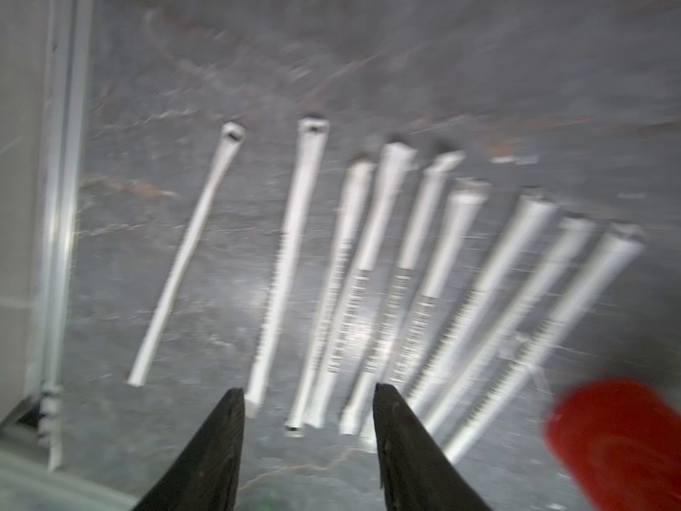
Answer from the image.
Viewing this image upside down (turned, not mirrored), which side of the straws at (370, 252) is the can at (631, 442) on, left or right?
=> left
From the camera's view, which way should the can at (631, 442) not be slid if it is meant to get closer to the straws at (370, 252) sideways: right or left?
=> right
